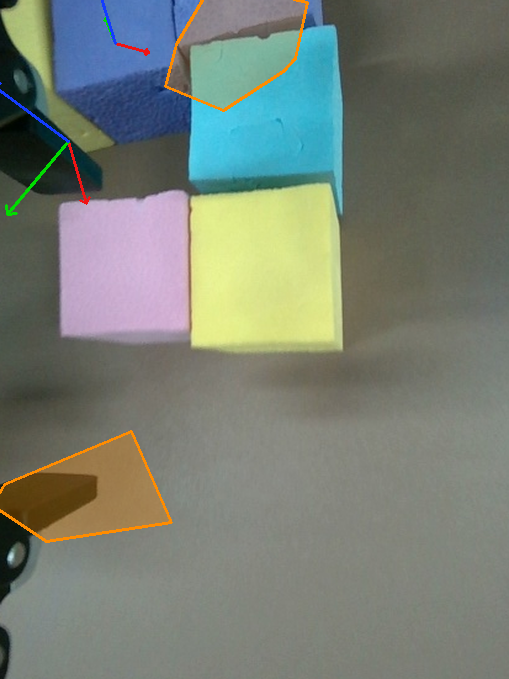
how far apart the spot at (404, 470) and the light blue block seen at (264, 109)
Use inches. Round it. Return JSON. {"result_in": 7}
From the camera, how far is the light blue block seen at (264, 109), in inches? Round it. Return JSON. {"result_in": 8}
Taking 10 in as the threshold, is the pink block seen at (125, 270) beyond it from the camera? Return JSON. {"result": false}
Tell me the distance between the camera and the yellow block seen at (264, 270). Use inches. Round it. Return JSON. {"result_in": 8}
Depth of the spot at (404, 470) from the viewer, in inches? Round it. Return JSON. {"result_in": 9}
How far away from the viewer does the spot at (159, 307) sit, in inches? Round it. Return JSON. {"result_in": 8}
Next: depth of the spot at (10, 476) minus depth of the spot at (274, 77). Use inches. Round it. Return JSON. {"result_in": 3}
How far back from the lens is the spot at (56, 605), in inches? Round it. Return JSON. {"result_in": 11}
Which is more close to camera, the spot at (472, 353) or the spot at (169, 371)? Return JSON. {"result": "spot at (472, 353)"}
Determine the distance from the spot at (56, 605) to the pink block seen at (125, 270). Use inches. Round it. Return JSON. {"result_in": 8}
